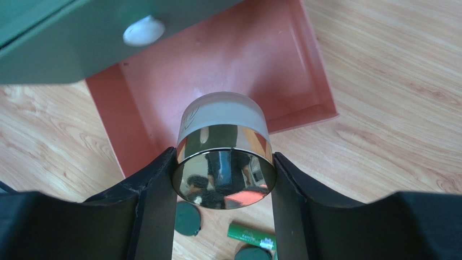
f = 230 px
Relative to the camera, the shiny-lidded jar seen at (223, 180) sits at a depth of 4.7 in.
A grasp on the shiny-lidded jar seen at (223, 180) requires a jaw opening of about 2.0 in.
Straight-line distance, the shiny-lidded jar seen at (223, 180) to the dark green oval compact seen at (188, 216): 9.8 in.
